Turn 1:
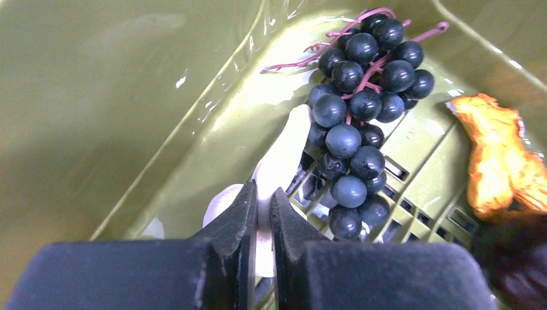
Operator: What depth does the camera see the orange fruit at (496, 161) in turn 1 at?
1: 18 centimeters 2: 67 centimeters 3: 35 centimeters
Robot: 1
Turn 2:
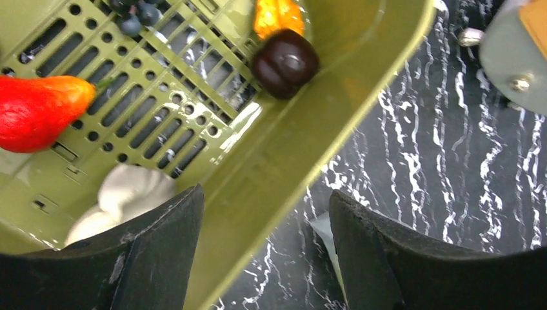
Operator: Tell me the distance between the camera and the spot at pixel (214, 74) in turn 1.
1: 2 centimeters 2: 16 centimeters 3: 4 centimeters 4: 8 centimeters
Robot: 2
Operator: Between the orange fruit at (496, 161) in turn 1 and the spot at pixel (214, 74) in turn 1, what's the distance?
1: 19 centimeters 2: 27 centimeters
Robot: 1
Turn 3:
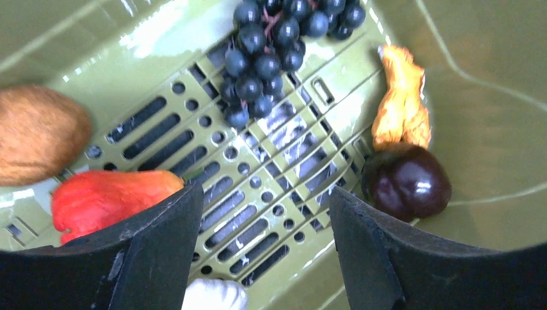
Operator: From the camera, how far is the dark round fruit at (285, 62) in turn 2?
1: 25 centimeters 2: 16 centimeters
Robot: 1
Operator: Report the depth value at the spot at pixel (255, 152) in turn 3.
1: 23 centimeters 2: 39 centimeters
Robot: 1
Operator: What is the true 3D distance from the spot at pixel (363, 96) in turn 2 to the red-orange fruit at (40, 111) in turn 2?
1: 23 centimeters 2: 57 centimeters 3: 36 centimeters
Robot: 1
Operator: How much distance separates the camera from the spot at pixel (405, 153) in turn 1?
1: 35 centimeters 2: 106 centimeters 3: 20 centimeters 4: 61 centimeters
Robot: 3
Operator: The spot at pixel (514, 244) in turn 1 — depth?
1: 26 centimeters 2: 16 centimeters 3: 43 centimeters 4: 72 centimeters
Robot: 2
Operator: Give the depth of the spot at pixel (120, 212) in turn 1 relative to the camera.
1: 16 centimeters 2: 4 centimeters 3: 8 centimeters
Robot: 1
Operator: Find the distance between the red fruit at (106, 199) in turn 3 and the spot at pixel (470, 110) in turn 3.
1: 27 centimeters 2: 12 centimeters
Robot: 1
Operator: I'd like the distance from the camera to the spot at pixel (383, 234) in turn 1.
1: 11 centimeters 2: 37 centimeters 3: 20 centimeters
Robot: 3
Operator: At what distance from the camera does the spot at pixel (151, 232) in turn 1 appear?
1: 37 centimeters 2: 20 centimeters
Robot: 2
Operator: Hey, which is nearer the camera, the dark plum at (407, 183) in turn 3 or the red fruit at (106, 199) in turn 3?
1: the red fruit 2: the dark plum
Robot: 1
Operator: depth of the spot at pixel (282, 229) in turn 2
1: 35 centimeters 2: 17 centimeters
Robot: 1
